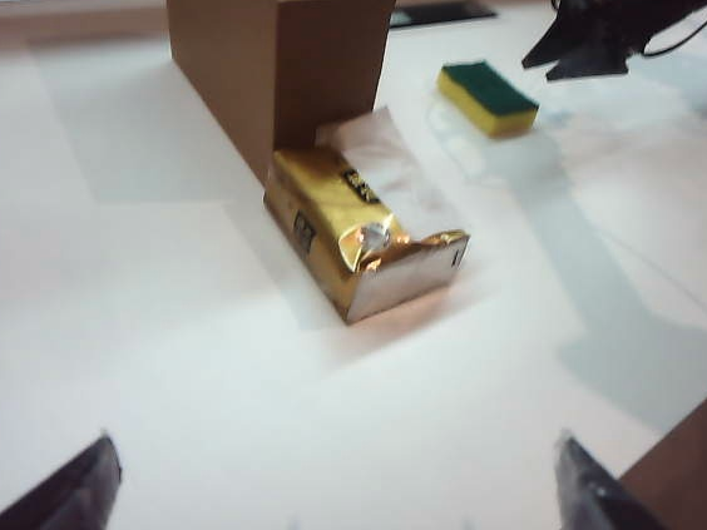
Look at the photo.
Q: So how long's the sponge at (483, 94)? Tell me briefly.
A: It comes to about 116 mm.
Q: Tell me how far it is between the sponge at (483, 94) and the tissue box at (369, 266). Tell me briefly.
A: It comes to 335 mm.
